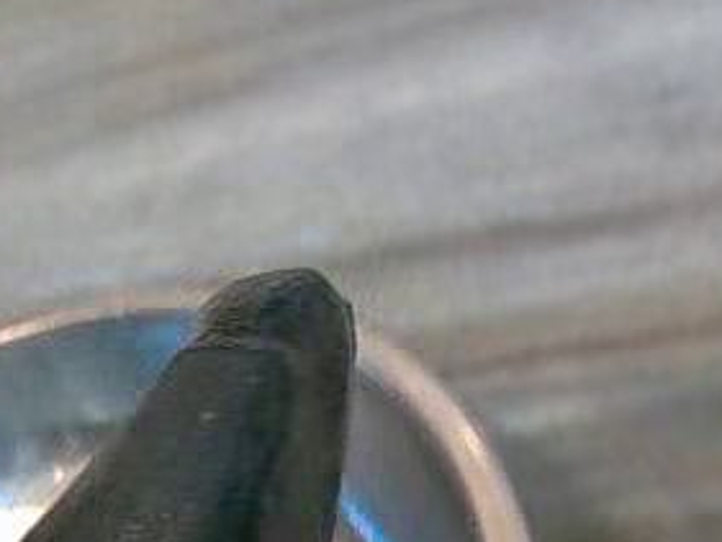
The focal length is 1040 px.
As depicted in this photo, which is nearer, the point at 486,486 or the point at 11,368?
the point at 486,486

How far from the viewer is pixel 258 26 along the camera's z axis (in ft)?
1.077

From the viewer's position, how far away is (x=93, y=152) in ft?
0.972

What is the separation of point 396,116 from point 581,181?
63mm

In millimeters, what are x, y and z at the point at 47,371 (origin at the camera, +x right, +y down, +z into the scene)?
(-54, 18, 193)

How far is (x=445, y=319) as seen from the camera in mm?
184

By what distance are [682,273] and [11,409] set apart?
0.119 m

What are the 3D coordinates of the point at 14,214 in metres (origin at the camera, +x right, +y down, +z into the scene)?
(-0.087, -0.014, 0.283)

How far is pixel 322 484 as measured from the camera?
0.082 metres

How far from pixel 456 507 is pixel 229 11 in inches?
9.69

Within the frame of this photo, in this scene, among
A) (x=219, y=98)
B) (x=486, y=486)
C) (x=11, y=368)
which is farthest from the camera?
(x=219, y=98)

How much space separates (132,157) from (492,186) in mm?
112

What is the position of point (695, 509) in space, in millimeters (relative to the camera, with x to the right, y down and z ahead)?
(44, 32, 133)

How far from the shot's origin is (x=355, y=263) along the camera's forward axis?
0.208 meters

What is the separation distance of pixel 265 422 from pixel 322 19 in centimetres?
25.8

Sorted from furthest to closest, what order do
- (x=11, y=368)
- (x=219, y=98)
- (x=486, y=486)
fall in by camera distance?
(x=219, y=98)
(x=11, y=368)
(x=486, y=486)

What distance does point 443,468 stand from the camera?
0.141 m

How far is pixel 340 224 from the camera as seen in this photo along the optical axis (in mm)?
221

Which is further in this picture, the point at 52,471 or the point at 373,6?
the point at 373,6

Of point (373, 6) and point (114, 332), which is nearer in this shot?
point (114, 332)

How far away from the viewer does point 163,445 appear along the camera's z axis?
7.1 cm

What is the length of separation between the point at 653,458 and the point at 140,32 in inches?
10.60

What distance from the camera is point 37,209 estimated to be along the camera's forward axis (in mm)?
281
